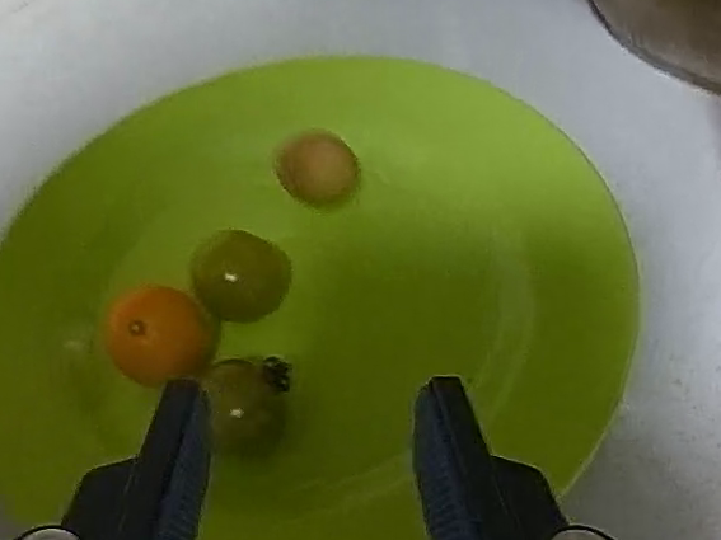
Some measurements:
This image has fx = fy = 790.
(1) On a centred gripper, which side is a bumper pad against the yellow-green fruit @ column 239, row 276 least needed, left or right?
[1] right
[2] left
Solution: [1]
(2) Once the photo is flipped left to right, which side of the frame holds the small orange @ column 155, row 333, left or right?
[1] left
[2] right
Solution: [2]
